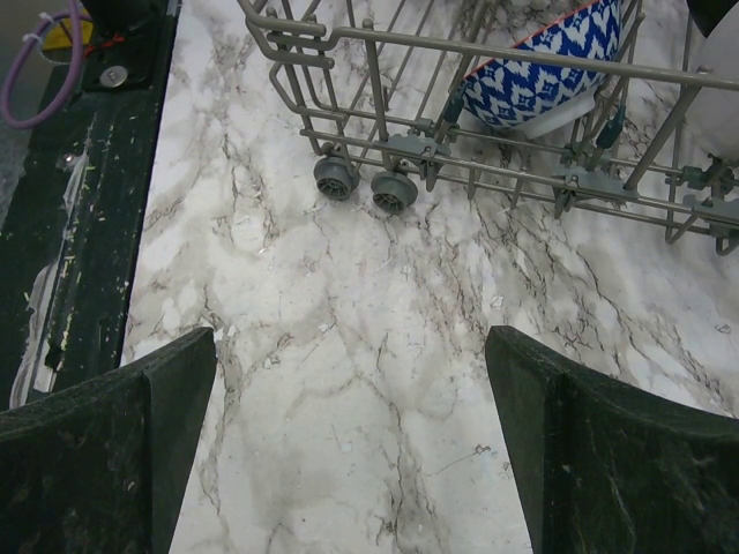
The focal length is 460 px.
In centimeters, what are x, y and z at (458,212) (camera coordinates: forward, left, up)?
(35.1, -6.7, 5.1)

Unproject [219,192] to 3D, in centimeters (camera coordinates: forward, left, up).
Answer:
(38.4, 12.9, 7.4)

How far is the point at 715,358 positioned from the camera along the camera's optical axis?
0.940 ft

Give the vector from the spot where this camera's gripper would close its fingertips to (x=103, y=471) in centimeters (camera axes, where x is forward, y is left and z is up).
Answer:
(-6.5, 4.4, -1.8)

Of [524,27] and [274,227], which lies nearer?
[274,227]

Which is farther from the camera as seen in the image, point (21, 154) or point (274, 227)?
point (21, 154)

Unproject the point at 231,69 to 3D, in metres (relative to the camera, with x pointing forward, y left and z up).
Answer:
(0.448, 0.139, 0.208)

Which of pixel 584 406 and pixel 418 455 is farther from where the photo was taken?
pixel 418 455

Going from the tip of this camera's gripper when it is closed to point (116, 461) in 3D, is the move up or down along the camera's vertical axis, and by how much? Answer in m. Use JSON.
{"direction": "down", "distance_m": 0.018}

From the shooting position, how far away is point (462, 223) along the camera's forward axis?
347mm

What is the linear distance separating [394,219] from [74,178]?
0.963ft

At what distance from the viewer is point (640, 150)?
357 millimetres

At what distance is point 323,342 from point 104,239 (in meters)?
0.214

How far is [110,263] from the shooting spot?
367 mm

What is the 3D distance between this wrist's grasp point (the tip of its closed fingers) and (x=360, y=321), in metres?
0.174

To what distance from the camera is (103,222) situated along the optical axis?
38.6cm

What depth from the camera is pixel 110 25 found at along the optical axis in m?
0.464

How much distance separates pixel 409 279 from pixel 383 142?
0.100m

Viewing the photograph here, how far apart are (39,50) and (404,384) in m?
0.535

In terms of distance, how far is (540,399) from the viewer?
4.09 inches

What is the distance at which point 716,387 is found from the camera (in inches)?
10.99

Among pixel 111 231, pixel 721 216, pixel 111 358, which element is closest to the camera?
pixel 721 216

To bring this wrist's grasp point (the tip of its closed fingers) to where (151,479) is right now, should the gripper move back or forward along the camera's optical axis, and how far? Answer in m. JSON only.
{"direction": "back", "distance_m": 0.046}

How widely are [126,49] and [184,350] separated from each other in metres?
0.475

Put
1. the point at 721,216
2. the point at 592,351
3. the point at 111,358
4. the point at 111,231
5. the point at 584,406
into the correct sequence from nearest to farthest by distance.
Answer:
the point at 584,406
the point at 721,216
the point at 592,351
the point at 111,358
the point at 111,231

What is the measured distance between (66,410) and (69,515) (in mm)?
18

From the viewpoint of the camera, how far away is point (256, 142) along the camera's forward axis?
404 millimetres
